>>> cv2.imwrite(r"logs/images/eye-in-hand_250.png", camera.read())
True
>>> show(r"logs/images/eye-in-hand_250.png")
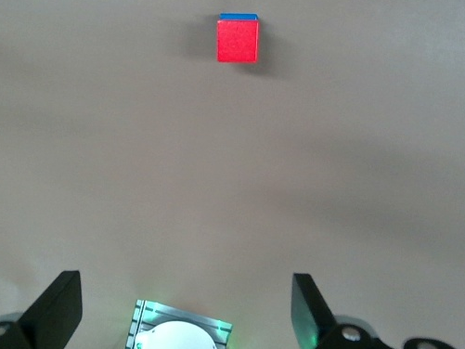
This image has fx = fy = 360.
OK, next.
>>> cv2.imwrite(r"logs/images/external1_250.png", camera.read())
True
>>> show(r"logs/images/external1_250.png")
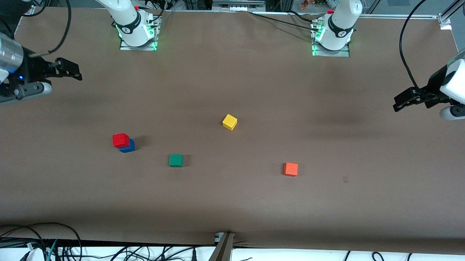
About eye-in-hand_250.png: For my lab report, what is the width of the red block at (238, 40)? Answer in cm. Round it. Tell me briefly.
Somewhere near 5 centimeters.
